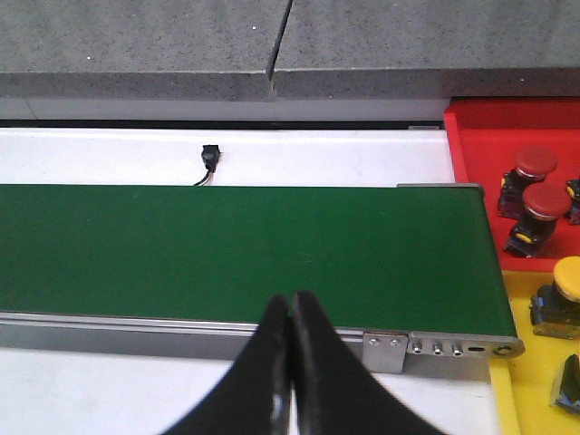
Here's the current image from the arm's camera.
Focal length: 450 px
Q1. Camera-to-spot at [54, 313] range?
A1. 37.4 centimetres

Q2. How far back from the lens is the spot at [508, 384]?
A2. 33.8 centimetres

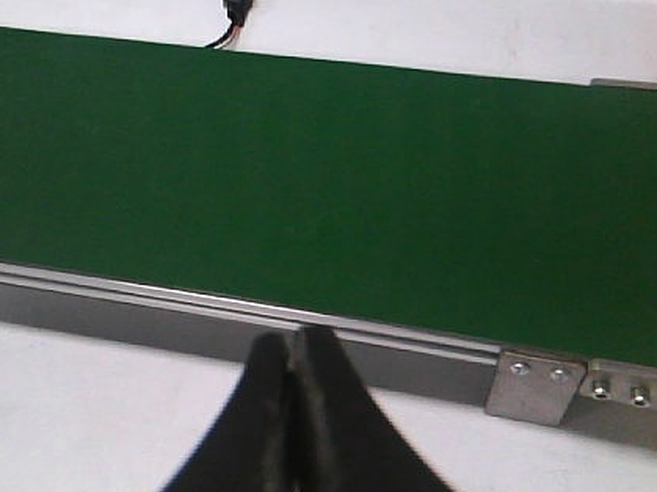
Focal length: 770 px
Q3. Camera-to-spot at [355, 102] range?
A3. 39.2 centimetres

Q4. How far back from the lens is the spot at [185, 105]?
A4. 39.8 centimetres

